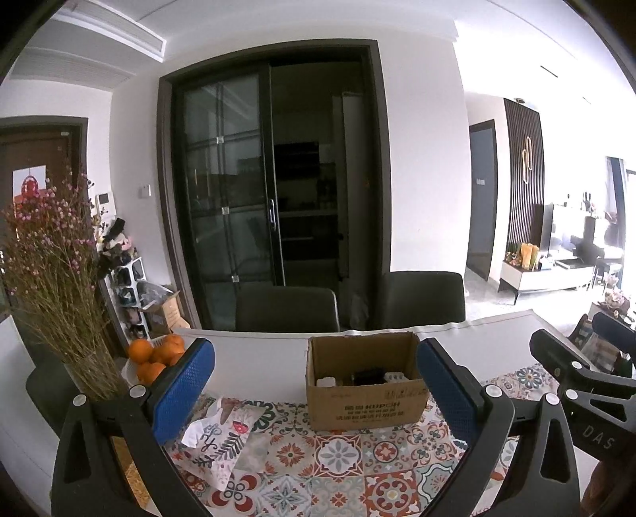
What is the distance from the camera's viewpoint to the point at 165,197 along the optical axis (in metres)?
1.447

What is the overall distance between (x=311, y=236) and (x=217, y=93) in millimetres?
1958

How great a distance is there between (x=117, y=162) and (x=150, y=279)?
1.031 m

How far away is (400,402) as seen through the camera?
0.383m

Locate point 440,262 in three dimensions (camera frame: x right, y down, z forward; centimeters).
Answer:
(87.2, -5.8, 155.3)

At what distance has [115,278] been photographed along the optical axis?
1.456m

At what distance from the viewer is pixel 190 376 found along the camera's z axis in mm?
89

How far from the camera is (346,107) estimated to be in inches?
56.47

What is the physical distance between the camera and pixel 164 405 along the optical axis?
6.6cm

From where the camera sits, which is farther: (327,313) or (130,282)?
(130,282)

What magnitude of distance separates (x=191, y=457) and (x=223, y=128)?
1755mm

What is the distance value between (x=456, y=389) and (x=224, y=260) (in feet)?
5.959

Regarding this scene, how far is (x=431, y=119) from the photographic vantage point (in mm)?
1219

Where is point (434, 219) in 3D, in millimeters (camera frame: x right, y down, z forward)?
(784, -337, 1450)

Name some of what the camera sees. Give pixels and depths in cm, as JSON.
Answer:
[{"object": "patterned tissue pack", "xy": [223, 442], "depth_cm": 34.8}, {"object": "tiled table mat", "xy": [357, 457], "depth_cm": 36.3}, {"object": "cardboard box", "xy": [366, 385], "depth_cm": 36.8}]

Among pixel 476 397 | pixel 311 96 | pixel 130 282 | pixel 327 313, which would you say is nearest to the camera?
pixel 476 397

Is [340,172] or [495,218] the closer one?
[340,172]

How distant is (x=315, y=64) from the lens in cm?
143.7
